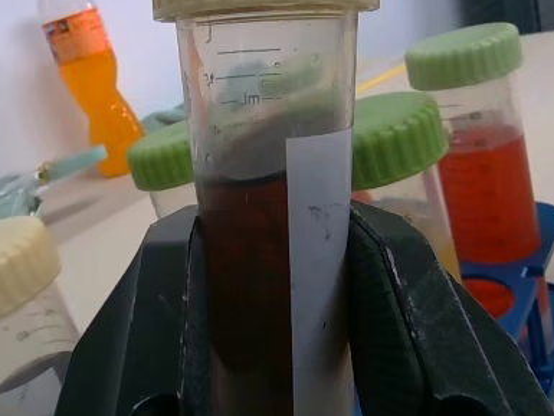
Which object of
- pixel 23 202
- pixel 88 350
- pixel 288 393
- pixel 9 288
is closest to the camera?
pixel 88 350

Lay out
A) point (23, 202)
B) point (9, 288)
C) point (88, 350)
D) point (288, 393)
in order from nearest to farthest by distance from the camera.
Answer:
1. point (88, 350)
2. point (288, 393)
3. point (9, 288)
4. point (23, 202)

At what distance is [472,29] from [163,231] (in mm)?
157

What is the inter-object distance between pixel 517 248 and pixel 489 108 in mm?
50

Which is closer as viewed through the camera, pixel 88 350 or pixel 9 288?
pixel 88 350

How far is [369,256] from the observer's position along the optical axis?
0.256 ft

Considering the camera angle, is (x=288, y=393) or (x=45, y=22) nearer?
(x=288, y=393)

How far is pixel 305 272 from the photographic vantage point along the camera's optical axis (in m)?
0.080

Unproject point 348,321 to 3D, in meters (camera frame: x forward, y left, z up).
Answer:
(0.087, -0.010, -0.017)

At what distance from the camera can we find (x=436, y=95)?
186 mm

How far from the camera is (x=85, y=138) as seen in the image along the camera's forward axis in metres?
0.653

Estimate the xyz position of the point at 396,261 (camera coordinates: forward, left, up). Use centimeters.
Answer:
(7.6, -1.5, -0.7)

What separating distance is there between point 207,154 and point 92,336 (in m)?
0.030

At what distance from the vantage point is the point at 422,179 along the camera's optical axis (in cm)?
13.2

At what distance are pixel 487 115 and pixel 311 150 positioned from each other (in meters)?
0.126

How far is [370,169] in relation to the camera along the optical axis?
12.6cm

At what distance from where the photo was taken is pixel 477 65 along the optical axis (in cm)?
17.7

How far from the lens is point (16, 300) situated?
11.7 cm

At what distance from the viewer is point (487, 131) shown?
0.615 feet

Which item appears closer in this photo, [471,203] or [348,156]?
[348,156]

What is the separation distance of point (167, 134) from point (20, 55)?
1.671ft

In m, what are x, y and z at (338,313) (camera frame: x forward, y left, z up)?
(0.085, -0.009, -0.015)
